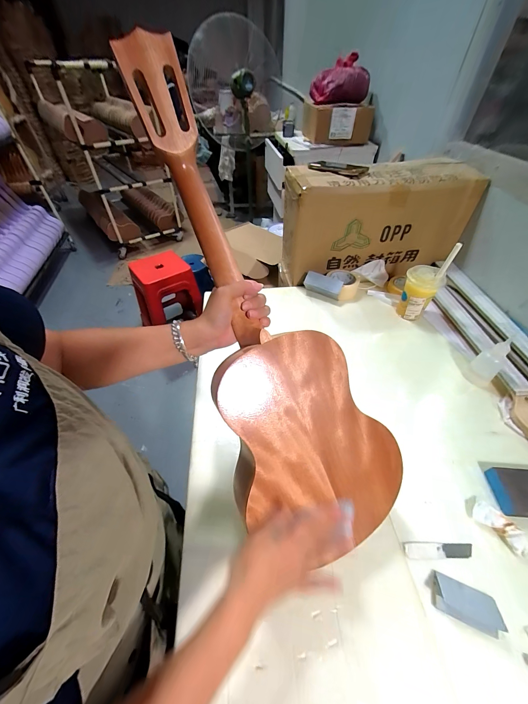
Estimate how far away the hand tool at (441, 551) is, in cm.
39.8
